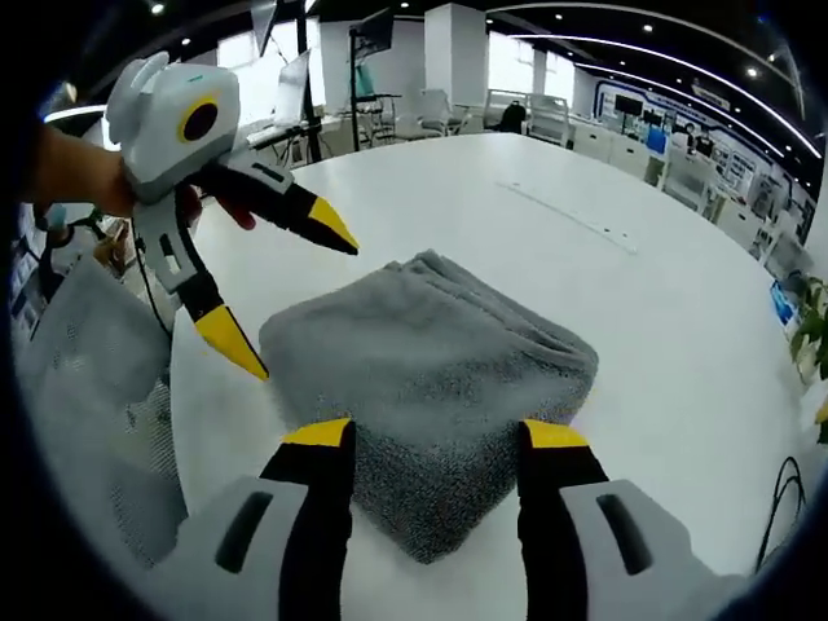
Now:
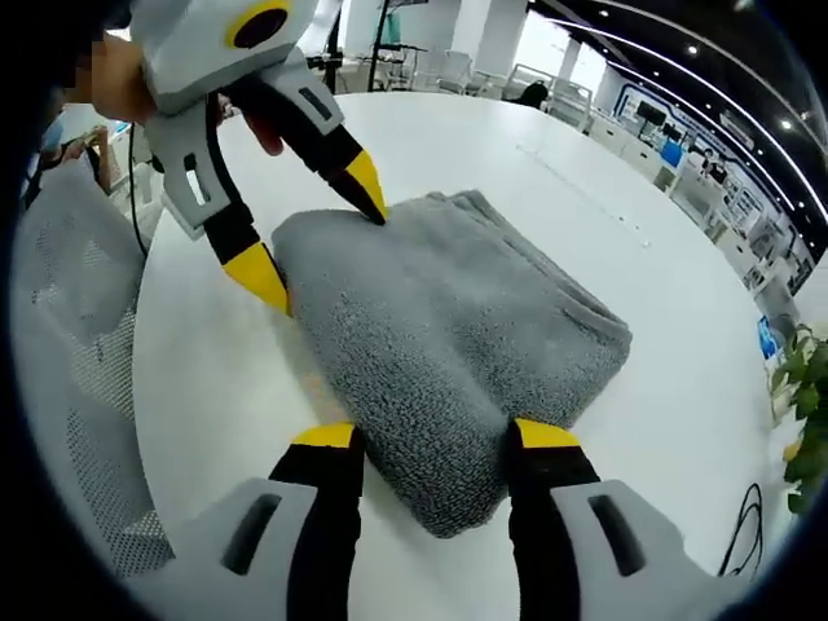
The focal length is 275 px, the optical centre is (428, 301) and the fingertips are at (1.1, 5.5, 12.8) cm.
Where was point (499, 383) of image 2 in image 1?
[460, 430]
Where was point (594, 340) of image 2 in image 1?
[556, 374]
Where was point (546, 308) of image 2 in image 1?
[504, 354]
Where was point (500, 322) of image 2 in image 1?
[456, 378]
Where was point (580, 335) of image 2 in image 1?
[541, 372]
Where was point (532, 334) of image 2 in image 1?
[491, 380]
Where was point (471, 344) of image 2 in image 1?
[430, 401]
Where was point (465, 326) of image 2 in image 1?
[423, 386]
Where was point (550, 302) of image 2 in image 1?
[508, 347]
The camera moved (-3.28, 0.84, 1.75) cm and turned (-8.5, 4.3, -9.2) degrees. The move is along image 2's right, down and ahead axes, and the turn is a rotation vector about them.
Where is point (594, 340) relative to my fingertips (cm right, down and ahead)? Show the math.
In image 1: (556, 374)
Lens distortion: too large to triangulate
Estimated depth ≈ 13.9 cm
Right of the camera ≈ 9.7 cm
Down from the camera ≈ 2.3 cm
Offset = (right, down, depth) - fingertips = (9.7, 2.3, 13.9) - (1.1, 5.5, 12.8) = (8.6, -3.2, 1.1) cm
Between the fingers? no
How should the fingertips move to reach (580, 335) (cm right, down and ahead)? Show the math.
In image 1: (541, 372)
Lens distortion: too large to triangulate
Estimated depth ≈ 14.2 cm
Right of the camera ≈ 8.8 cm
Down from the camera ≈ 2.0 cm
Offset = (right, down, depth) - fingertips = (8.8, 2.0, 14.2) - (1.1, 5.5, 12.8) = (7.7, -3.5, 1.4) cm
Between the fingers? no
